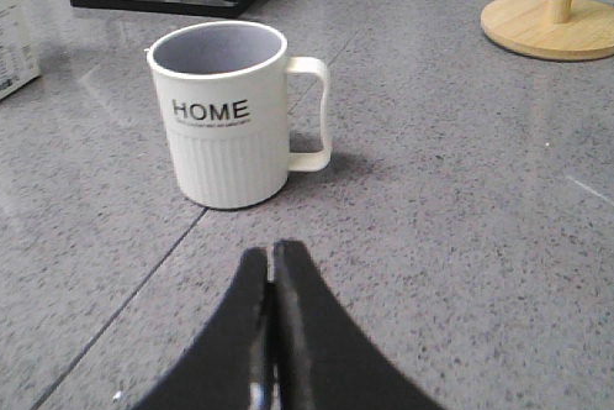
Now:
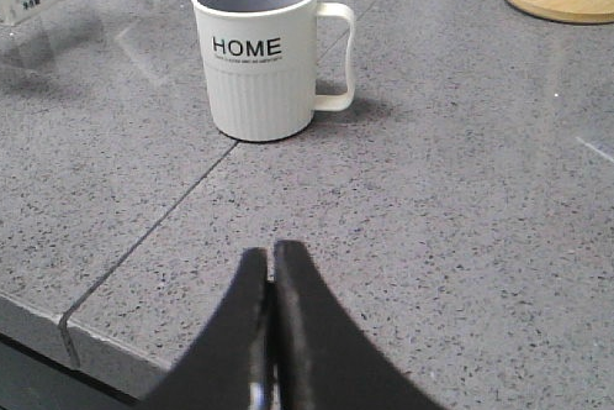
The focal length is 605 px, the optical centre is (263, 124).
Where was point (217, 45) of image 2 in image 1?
[178, 108]
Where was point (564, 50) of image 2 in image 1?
[551, 91]
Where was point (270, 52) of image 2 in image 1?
[237, 115]
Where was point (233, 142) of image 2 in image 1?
[201, 210]
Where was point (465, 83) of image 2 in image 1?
[449, 132]
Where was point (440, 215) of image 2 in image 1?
[432, 295]
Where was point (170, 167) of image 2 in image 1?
[131, 243]
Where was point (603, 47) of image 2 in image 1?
[591, 87]
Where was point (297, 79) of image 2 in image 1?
[268, 141]
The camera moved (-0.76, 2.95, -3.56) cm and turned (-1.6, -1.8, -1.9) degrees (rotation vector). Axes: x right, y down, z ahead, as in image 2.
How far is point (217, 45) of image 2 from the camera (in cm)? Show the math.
Same point in image 1: (178, 108)
Lens distortion: small
Without the rotation = (178, 108) rotated by (1.6, 1.8, 1.9) degrees = (198, 89)
Shift in y = 89 - 45 = 44 px
Pixels from centre = 89 - 124 = -35 px
Depth = (focal length · move down - pixels from centre · move ahead) / shift = (605 · 2.95 - (-35) · (-3.56)) / 44 = (1784.75 - 124.6) / 44 = 1660.15 / 44 = 37.7 cm
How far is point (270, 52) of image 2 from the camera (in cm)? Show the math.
Same point in image 1: (237, 115)
Lens distortion: small
Without the rotation = (237, 115) rotated by (1.6, 1.8, 1.9) degrees = (257, 98)
Shift in y = 98 - 52 = 46 px
Pixels from centre = 98 - 124 = -26 px
Depth = (focal length · move down - pixels from centre · move ahead) / shift = (605 · 2.95 - (-26) · (-3.56)) / 46 = (1784.75 - 92.56) / 46 = 1692.19 / 46 = 36.8 cm
